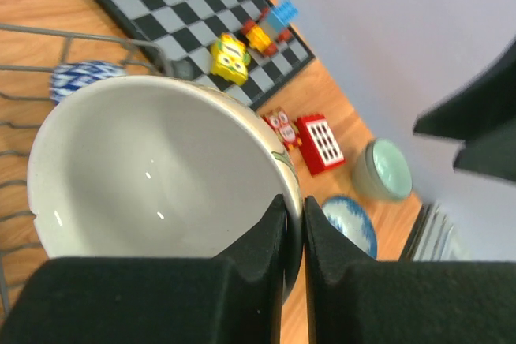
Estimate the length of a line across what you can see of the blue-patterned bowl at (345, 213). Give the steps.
Actual size ≈ 10.2 cm
Edges: (327, 199), (376, 241)
Size in pixels = √((376 - 327)² + (241 - 199)²) = 65 px
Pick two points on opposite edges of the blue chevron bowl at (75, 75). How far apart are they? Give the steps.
Actual size ≈ 5.8 cm
Edges: (50, 88), (109, 62)
Size in pixels = √((109 - 50)² + (88 - 62)²) = 64 px
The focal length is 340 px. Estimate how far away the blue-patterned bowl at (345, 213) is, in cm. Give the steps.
Depth = focal length · actual size / size in pixels = 340 · 10.2 / 65 = 53.4 cm
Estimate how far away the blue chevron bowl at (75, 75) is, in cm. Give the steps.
Depth = focal length · actual size / size in pixels = 340 · 5.8 / 64 = 30.8 cm
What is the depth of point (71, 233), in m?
0.157
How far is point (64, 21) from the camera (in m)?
0.397
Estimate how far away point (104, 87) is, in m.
0.128
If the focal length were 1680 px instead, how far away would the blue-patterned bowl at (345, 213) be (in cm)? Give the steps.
Depth = focal length · actual size / size in pixels = 1680 · 10.2 / 65 = 263.6 cm
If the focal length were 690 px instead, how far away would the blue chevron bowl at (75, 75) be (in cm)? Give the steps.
Depth = focal length · actual size / size in pixels = 690 · 5.8 / 64 = 62.5 cm
